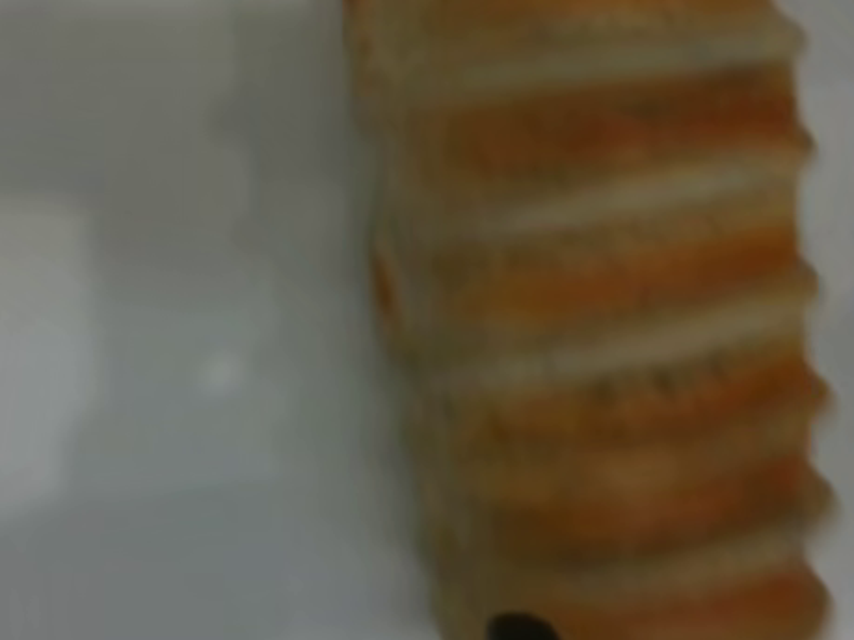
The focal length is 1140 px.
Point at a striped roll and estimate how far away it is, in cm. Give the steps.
Position in the image: (613, 369)
Edges: (402, 391), (812, 364)
Apparent span = sqrt((812 - 402)**2 + (391 - 364)**2) = 411 px
Real span ~ 6.1 cm
Depth = focal length * real span / apparent span = 1140 * 6.1 / 411 = 16.9 cm
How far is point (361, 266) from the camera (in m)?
0.19
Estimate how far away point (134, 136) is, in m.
0.18
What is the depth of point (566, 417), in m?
0.16
